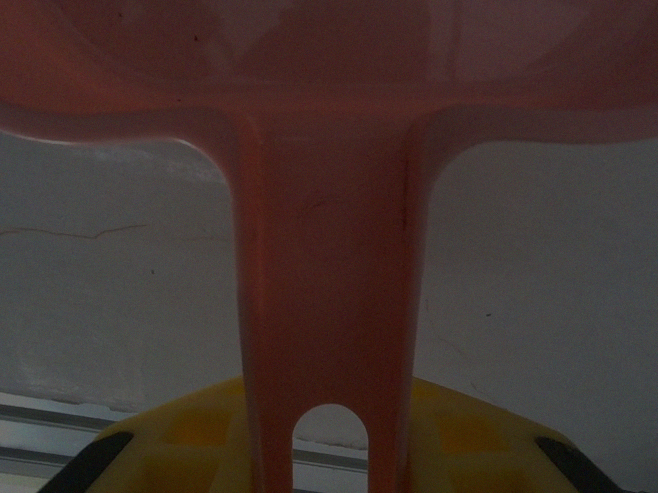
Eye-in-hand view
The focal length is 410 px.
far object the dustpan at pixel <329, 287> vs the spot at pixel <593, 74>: The spot at pixel <593, 74>
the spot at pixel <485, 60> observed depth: 91 mm
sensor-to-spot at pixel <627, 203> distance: 108 mm
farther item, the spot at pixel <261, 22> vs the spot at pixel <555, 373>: The spot at pixel <555, 373>
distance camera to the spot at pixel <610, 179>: 105 mm
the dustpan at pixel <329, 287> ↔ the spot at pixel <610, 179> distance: 89 mm
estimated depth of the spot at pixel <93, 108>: 72 mm
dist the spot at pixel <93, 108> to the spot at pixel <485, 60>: 82 mm
